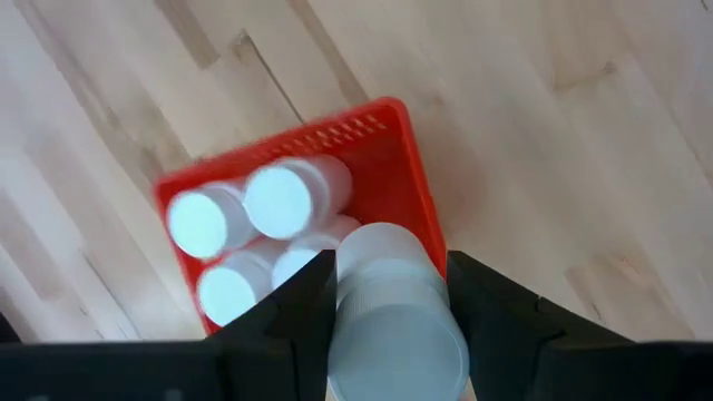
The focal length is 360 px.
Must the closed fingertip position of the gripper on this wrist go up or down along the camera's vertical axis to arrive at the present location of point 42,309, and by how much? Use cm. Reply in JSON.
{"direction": "down", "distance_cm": 7.8}

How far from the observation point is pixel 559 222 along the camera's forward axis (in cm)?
21.2

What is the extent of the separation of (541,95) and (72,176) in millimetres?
349

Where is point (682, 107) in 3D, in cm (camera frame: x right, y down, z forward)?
(16.8, -5.0, 18.6)

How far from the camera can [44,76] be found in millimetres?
277

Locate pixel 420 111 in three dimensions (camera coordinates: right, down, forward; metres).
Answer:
(0.037, -0.056, 0.218)

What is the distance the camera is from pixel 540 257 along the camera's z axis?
219 millimetres

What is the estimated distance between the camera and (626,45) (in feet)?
0.613

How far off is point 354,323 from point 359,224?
0.152 metres

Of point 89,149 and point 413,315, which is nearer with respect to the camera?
point 413,315

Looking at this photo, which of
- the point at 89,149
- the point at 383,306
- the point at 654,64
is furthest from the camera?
the point at 89,149

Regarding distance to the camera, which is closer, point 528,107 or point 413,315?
point 413,315

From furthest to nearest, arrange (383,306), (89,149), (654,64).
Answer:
(89,149)
(654,64)
(383,306)

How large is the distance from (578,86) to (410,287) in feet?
0.569

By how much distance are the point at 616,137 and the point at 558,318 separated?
0.583 feet

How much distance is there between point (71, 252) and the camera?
0.307m

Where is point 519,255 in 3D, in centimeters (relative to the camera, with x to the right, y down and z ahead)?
(9.9, 3.2, 22.1)

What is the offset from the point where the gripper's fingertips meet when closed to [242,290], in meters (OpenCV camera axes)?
(-0.071, 0.026, 0.077)

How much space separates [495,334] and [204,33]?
0.255 m

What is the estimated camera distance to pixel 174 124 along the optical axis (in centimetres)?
25.9

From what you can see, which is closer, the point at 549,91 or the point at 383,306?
the point at 383,306

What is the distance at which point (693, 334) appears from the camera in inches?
8.15

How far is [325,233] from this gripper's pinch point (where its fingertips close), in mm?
89

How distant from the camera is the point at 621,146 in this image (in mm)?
197

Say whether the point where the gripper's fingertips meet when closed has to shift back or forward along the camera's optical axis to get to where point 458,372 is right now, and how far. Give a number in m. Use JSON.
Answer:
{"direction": "back", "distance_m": 0.024}

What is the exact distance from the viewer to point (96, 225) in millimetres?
295

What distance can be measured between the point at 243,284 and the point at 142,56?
18.8 centimetres
